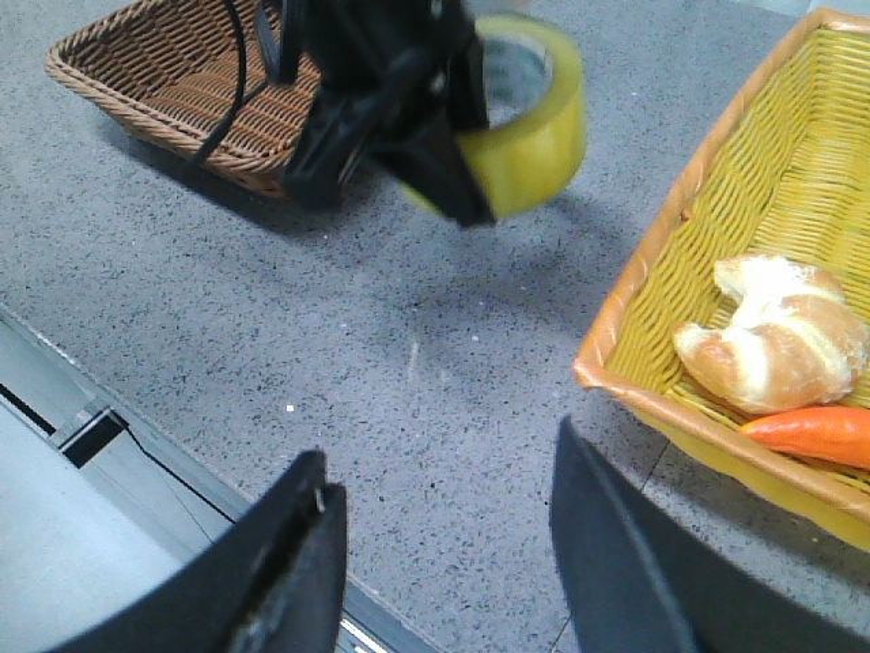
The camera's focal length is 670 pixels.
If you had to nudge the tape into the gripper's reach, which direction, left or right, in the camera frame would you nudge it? left
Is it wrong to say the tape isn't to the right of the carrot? no
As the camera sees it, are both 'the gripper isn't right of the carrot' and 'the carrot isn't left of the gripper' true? yes
